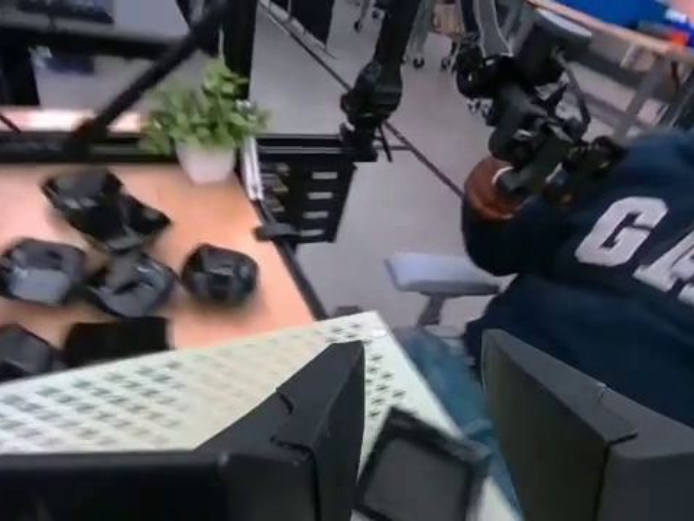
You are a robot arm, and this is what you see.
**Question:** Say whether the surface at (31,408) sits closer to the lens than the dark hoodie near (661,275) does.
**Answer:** Yep

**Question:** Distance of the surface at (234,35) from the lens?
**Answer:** 66.3 centimetres

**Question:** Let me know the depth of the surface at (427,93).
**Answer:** 448.9 centimetres

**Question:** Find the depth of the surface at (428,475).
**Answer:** 24.7 centimetres

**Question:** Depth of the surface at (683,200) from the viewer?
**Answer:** 60.2 centimetres

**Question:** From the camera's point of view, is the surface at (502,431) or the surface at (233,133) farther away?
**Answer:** The surface at (233,133)

